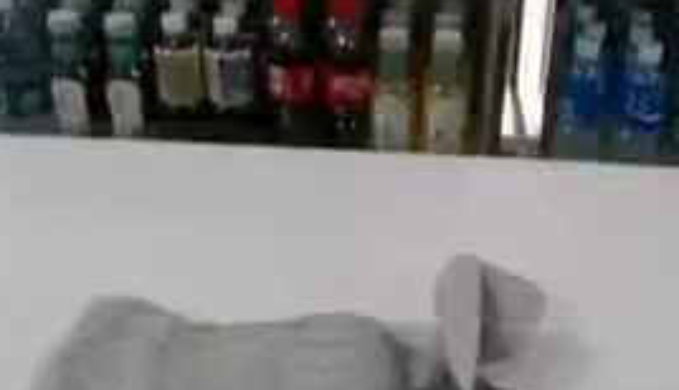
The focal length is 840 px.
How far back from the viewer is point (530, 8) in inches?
38.83

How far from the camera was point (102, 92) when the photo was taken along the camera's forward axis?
3.878 feet

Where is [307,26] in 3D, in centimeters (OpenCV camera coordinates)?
(-3.8, -22.1, 113.3)

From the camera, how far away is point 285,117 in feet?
3.74

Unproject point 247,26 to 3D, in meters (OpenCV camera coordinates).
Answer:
(-0.116, -0.219, 1.131)

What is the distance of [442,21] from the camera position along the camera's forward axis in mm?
1083

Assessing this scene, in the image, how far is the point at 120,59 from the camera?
44.56 inches

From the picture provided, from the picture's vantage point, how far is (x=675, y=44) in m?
1.06

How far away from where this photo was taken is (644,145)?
1077mm

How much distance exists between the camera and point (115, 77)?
1145mm

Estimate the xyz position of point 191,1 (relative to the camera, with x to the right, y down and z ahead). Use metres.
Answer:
(-0.183, -0.244, 1.104)

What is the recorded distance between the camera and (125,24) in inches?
43.54
